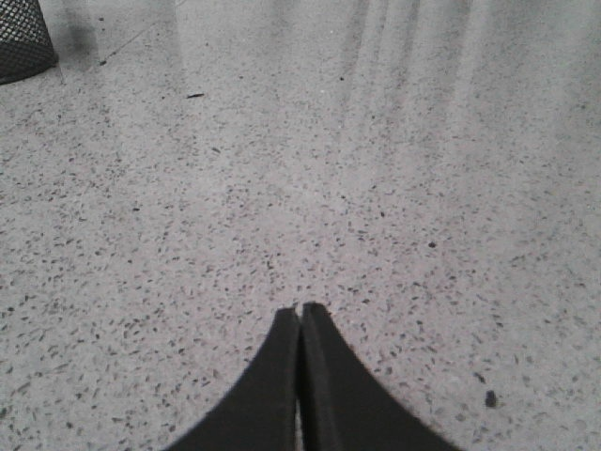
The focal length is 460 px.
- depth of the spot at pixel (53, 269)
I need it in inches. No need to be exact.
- 7 inches
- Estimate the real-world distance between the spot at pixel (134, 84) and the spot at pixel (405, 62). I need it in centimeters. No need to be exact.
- 20 centimeters
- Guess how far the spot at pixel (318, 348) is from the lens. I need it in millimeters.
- 90 millimeters
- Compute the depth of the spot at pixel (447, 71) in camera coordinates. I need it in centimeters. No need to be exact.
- 34 centimeters
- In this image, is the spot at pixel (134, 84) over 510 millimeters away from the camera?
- No
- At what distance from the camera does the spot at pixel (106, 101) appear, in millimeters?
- 297 millimeters
